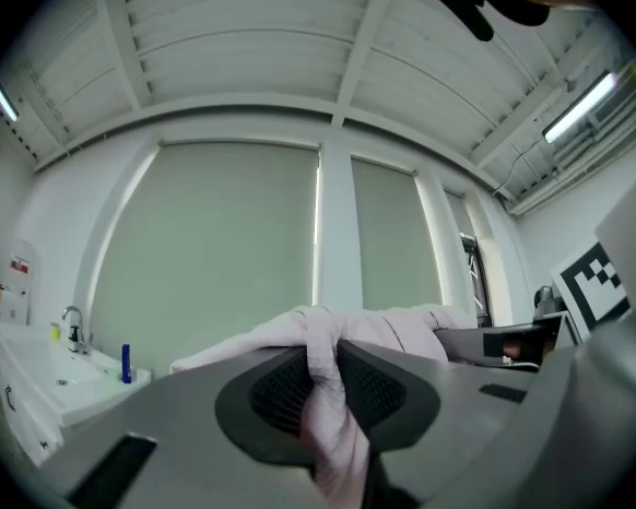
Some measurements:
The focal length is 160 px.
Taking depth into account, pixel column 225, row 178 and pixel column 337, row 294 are 113.6 centimeters apart.
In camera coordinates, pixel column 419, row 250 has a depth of 117.8 centimeters.
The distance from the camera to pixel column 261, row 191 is 110.5 centimeters.
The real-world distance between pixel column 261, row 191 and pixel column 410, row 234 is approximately 117.9 centimeters.
